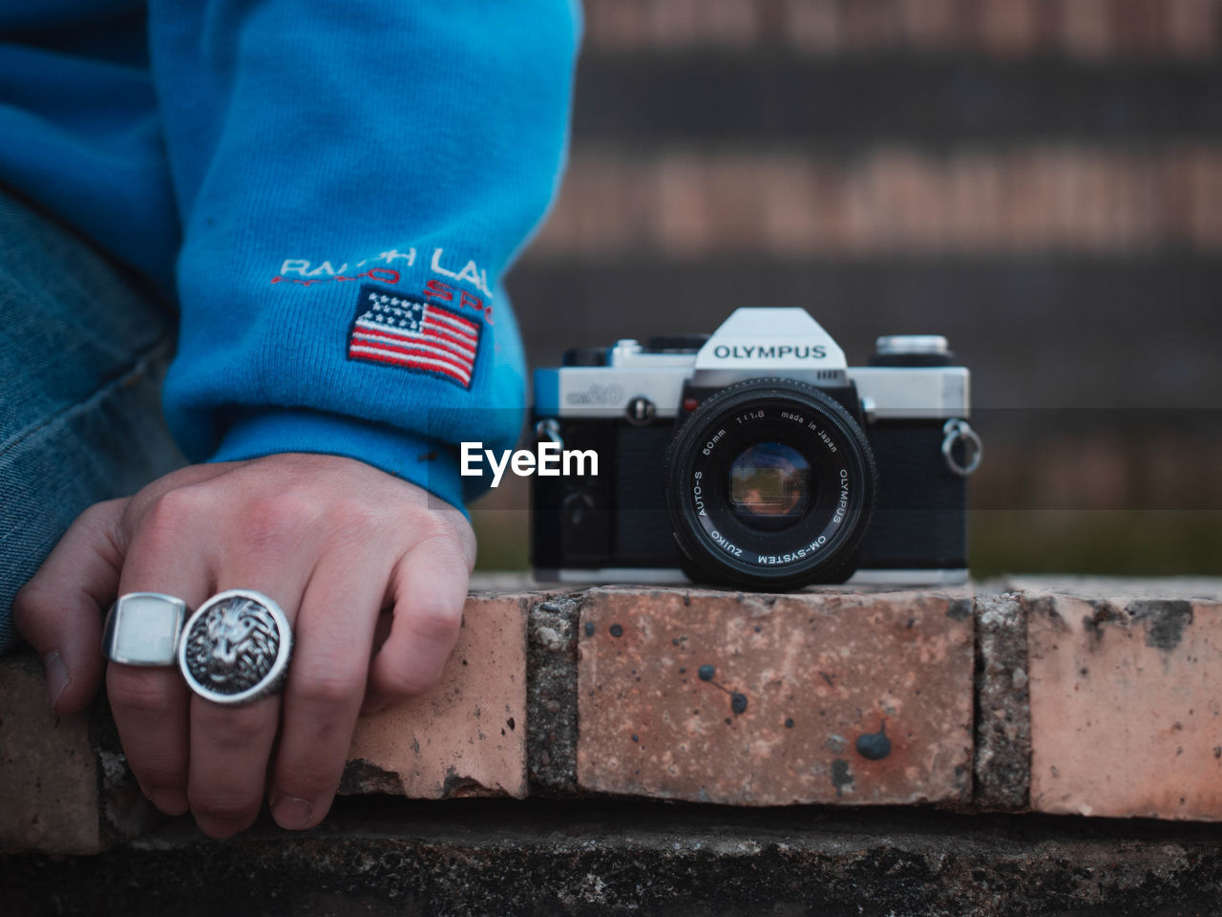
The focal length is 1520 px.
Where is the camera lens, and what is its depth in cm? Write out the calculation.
Location: (771, 487)
Endpoints: (767, 587), (776, 379)
Apparent size = sqrt((776 - 767)^2 + (587 - 379)^2) = 208 px
Actual size: about 6.1 cm
Depth = focal length * actual size / apparent size = 1520 * 6.1 / 208 = 44.6 cm
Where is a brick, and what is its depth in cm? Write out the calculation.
Location: (775, 698)
Endpoints: (580, 694), (969, 702)
Apparent size = sqrt((969 - 580)^2 + (702 - 694)^2) = 389 px
Actual size: about 10.6 cm
Depth = focal length * actual size / apparent size = 1520 * 10.6 / 389 = 41.4 cm
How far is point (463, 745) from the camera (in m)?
0.421
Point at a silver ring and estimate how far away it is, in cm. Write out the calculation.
Location: (236, 649)
Endpoints: (197, 693), (275, 603)
Apparent size = sqrt((275 - 197)^2 + (693 - 603)^2) = 119 px
Actual size: about 2.8 cm
Depth = focal length * actual size / apparent size = 1520 * 2.8 / 119 = 35.8 cm
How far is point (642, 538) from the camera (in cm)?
50.2
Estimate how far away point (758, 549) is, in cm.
44.8
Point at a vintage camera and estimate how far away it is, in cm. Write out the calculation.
Location: (755, 458)
Endpoints: (536, 480), (979, 455)
Apparent size = sqrt((979 - 536)^2 + (480 - 455)^2) = 444 px
Actual size: about 14.4 cm
Depth = focal length * actual size / apparent size = 1520 * 14.4 / 444 = 49.3 cm
